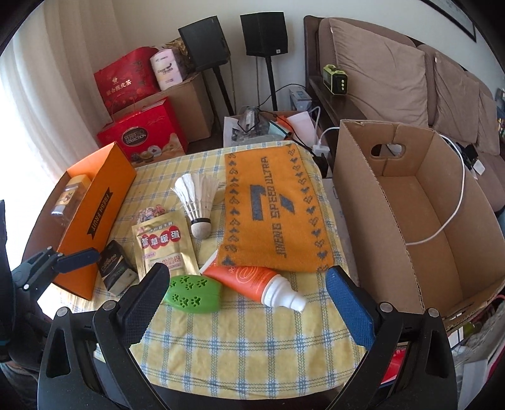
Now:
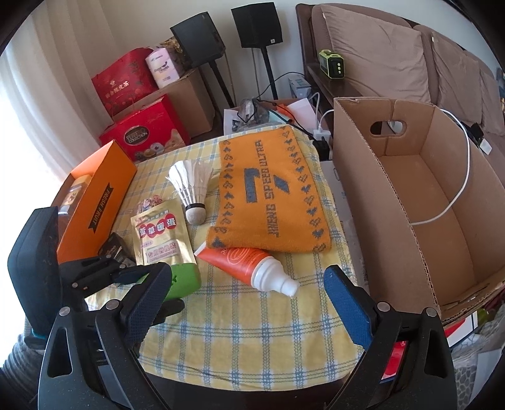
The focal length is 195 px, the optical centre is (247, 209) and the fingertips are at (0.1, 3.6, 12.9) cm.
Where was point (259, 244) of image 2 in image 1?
[268, 263]
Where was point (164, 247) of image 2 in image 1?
[168, 259]
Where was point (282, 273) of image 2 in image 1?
[291, 290]
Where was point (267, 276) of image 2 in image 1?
[278, 294]
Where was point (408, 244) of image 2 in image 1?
[402, 263]
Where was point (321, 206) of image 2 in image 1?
[325, 227]
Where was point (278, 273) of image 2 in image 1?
[287, 291]
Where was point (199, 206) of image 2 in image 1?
[205, 220]
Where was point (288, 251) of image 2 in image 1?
[294, 270]
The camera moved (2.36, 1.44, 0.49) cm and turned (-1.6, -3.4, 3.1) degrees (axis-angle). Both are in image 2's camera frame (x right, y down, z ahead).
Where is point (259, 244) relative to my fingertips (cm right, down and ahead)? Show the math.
Match in image 1: (268, 263)
Lens distortion: small
Without the rotation = (268, 263) rotated by (1.6, 3.4, -3.1) degrees = (282, 256)
Shift in x = 282 − 259 = 23 px
Pixels from centre = 282 − 247 = 35 px
Depth = (focal length × move right − pixels from centre × move ahead) ÷ shift = (195 × 2.36 − 35 × 0.49) ÷ 23 = (460.2 − 17.15) ÷ 23 = 443.05 ÷ 23 = 19.3 cm
Right of the camera = (x − centre x) × depth ÷ focal length = (259 − 247) × 19.3 ÷ 195 = 1.2 cm
Down from the camera = (y − centre y) × depth ÷ focal length = (244 − 209) × 19.3 ÷ 195 = 3.5 cm
From the fingertips = (right, down, depth) − fingertips = (1.2, 3.5, 19.3) − (0.1, 3.6, 12.9) = (1.1, -0.1, 6.4) cm
Between the fingers? no
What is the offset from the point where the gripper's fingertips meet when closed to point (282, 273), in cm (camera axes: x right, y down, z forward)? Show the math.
Match in image 1: (291, 290)
Lens distortion: too large to triangulate
Estimated depth ≈ 16.1 cm
Right of the camera ≈ 3.0 cm
Down from the camera ≈ 5.6 cm
From the fingertips = (right, down, depth) − fingertips = (3.0, 5.6, 16.1) − (0.1, 3.6, 12.9) = (2.9, 2.0, 3.2) cm
Between the fingers? no
